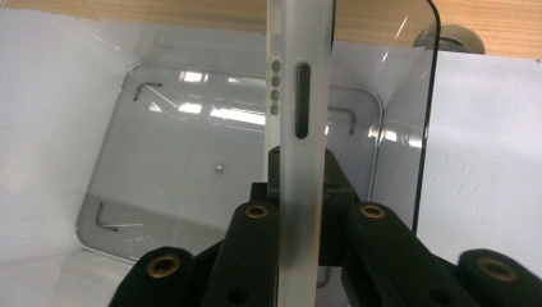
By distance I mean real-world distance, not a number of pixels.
point-to-point distance the point at (x=182, y=137)–the point at (x=325, y=230) - 17.6 cm
point-to-point distance the point at (x=224, y=187)–the point at (x=155, y=131) - 7.9 cm
point-to-point distance the point at (x=469, y=50)–the point at (x=125, y=92) - 29.3 cm
